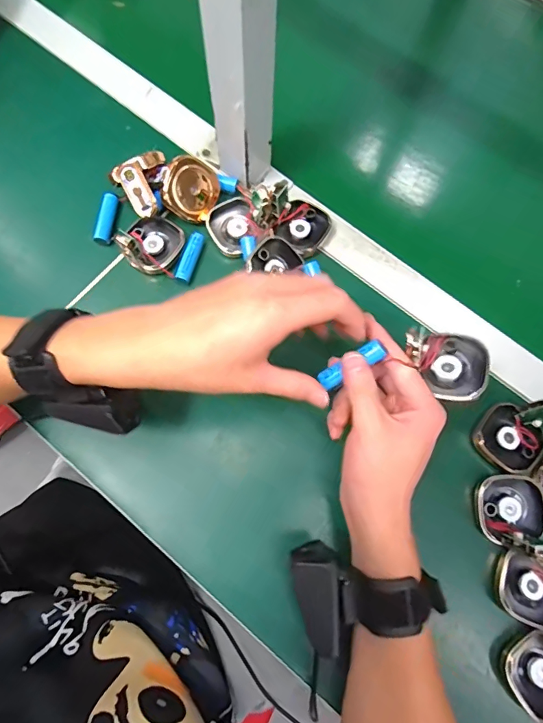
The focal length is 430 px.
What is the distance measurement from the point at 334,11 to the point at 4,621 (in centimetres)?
75.0

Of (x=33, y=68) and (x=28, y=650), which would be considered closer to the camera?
(x=28, y=650)

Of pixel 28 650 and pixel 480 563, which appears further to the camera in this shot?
pixel 480 563

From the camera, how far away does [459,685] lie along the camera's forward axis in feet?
1.069

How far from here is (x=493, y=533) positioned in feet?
1.139

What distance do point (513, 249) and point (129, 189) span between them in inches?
31.47

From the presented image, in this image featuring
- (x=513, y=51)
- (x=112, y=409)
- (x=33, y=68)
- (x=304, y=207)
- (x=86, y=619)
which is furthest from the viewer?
(x=513, y=51)

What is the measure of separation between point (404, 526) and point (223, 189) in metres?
0.341

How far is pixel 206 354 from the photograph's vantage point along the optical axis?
248mm

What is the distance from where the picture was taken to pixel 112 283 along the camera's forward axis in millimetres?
406

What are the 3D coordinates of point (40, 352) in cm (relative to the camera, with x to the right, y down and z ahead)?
(-13.7, -0.5, 25.4)

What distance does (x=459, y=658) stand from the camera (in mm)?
330

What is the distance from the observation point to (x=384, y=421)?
27.4cm

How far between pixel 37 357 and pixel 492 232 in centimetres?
92.2

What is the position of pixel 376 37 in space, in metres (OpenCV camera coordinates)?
(0.149, -0.459, 0.602)

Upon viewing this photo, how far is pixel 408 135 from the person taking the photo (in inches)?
29.27

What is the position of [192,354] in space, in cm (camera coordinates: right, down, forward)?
(-4.6, -0.4, 24.9)

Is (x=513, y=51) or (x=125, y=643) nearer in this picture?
(x=125, y=643)

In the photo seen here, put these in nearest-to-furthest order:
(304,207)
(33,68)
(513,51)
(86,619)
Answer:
1. (86,619)
2. (304,207)
3. (33,68)
4. (513,51)

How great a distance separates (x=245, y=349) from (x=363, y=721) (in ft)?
0.863

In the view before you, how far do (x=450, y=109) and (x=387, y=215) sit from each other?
0.895 feet

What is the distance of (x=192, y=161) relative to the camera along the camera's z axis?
0.397 m

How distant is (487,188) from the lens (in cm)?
90.6
